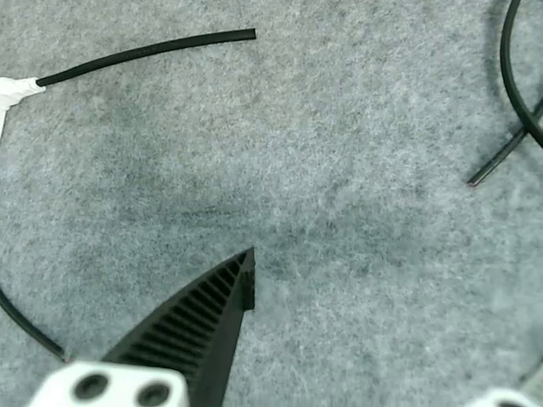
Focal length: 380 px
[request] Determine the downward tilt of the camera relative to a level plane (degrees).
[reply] 70
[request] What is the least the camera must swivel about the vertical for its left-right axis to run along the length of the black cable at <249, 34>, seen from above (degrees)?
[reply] 7
